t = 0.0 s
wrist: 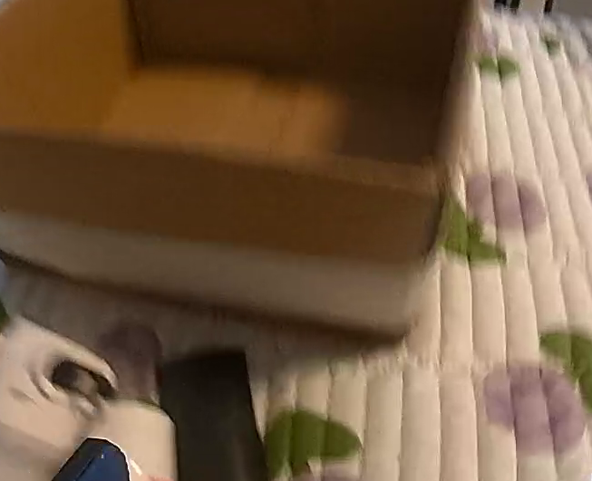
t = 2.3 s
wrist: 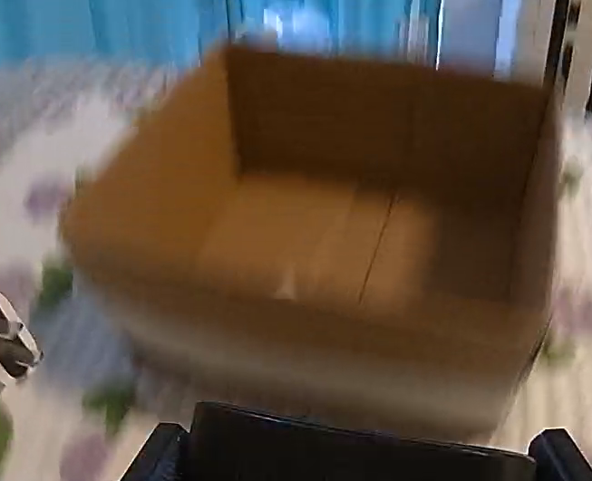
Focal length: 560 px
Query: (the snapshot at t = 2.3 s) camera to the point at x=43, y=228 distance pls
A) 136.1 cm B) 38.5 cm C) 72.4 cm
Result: B) 38.5 cm
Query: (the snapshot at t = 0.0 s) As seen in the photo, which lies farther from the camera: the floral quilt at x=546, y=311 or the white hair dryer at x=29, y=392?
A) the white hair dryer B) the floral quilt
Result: B) the floral quilt
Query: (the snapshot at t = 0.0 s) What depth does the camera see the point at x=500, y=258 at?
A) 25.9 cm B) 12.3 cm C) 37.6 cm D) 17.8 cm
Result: A) 25.9 cm
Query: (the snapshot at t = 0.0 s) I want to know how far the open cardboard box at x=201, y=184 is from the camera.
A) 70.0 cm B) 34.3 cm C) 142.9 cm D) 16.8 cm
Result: D) 16.8 cm
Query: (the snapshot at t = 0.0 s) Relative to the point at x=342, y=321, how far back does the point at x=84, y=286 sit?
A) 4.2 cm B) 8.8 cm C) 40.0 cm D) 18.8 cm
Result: A) 4.2 cm
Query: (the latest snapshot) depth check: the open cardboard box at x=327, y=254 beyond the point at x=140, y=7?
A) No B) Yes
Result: A) No
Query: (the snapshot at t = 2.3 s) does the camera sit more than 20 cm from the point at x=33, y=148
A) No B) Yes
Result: B) Yes
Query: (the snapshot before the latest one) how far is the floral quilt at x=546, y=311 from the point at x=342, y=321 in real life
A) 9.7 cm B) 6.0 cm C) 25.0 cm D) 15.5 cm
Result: A) 9.7 cm
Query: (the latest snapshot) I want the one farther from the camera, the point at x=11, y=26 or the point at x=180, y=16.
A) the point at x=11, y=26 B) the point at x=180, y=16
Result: B) the point at x=180, y=16
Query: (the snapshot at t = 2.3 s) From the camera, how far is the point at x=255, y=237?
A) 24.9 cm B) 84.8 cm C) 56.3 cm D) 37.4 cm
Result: D) 37.4 cm
